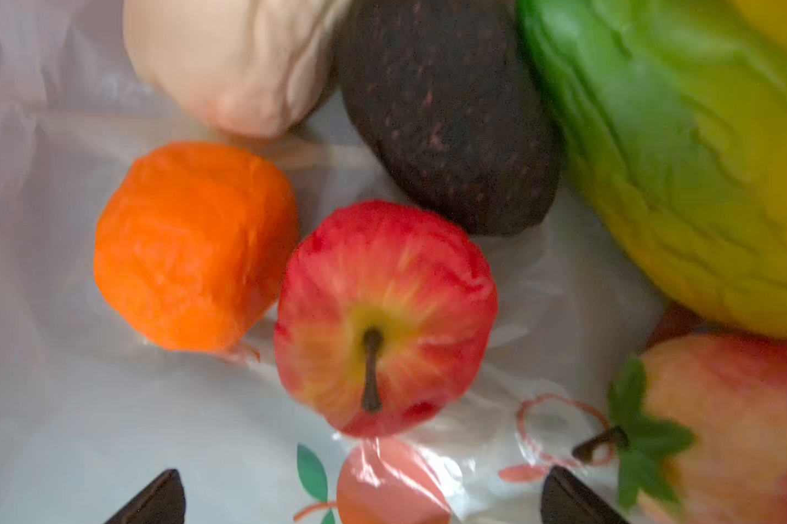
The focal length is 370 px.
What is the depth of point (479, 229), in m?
0.110
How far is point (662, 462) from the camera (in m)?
0.100
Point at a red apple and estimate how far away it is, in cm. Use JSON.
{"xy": [383, 319], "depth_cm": 8.9}
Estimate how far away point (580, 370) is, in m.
0.135
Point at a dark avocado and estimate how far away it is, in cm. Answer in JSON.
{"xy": [442, 90], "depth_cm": 9.7}
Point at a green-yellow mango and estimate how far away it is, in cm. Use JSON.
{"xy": [693, 177], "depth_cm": 8.8}
